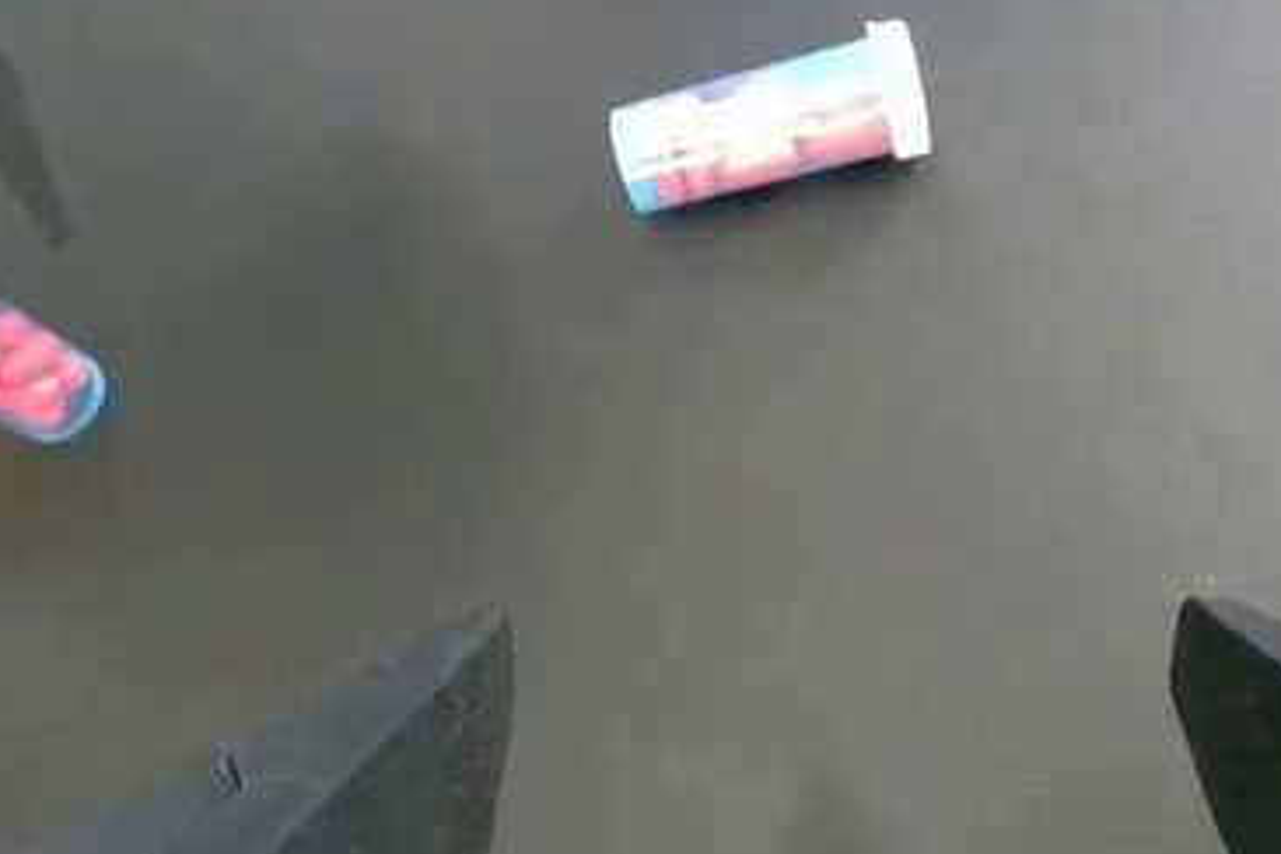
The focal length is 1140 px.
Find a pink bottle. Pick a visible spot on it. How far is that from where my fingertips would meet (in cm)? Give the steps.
Where the fingertips would meet: at (874, 667), depth ≈ 10.9 cm
Pink bottle: at (771, 117), depth ≈ 23.0 cm
Ahead = object depth - fingertip depth = 23.0 - 10.9 = 12.1 cm
Right of the fingertips ≈ -0.9 cm
Down from the fingertips ≈ -9.0 cm
Straight-line distance = sqrt(ahead^2 + right^2 + down^2) = sqrt(12.1^2 + (-0.9)^2 + (-9.0)^2) = 15.1 cm
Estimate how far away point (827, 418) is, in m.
0.222
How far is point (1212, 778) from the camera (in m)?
0.099
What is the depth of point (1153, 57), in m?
0.240
